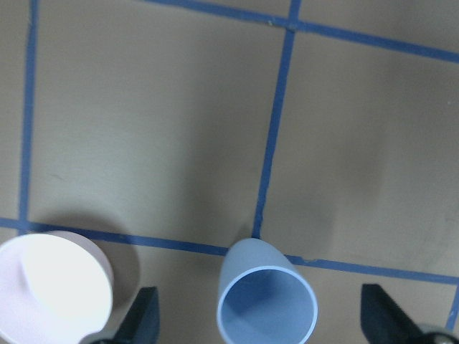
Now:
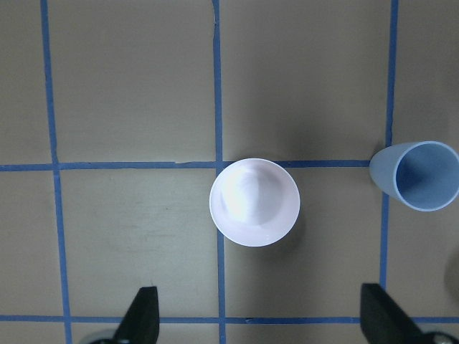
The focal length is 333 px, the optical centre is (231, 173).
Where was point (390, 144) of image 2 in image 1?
[258, 233]
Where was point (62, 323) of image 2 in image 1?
out of view
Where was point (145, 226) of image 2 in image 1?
out of view
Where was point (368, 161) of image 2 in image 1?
[226, 249]
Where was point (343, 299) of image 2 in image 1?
out of view
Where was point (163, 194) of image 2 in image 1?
out of view
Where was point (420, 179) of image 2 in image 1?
[280, 291]
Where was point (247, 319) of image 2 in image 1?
out of view
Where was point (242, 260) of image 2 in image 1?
out of view
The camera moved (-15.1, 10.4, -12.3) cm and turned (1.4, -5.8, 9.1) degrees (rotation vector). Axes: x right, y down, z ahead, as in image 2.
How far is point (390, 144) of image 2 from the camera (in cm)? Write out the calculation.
Match in image 1: (258, 233)
Lens distortion: small
Without the rotation = (258, 233) rotated by (-1.4, 5.8, -9.1) degrees = (302, 235)
Shift in y = 235 - 144 = 91 px
Pixels from centre = 235 - 173 = 62 px
Depth = (focal length * move down - pixels from centre * move ahead) / shift = (333 * 10.4 - 62 * (-12.3)) / 91 = (3463.2 - (-762.6)) / 91 = 4225.8 / 91 = 46.4 cm
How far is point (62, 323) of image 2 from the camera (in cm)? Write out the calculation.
Match in image 1: out of view, so can't triangulate
Estimated depth ~ 51.5 cm
